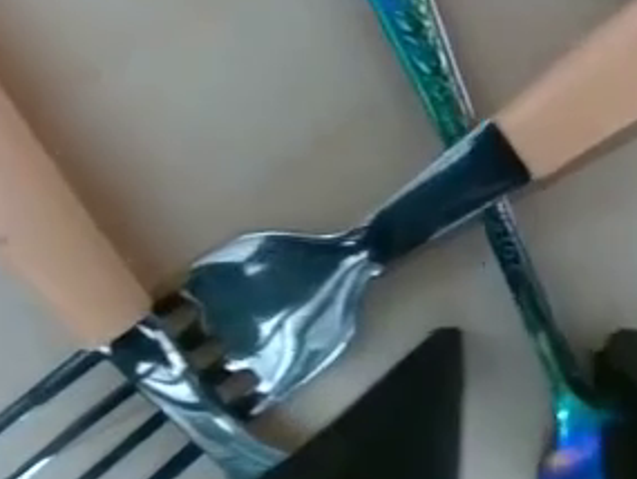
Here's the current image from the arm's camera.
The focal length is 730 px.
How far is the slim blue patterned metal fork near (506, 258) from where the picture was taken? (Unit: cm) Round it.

9 cm.

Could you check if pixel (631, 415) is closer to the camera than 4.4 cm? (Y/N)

N.

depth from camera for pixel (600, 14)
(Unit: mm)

76 mm.

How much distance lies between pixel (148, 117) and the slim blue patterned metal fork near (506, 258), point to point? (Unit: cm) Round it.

4 cm.

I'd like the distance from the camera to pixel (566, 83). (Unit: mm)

75 mm.

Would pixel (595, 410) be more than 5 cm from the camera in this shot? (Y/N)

Y.

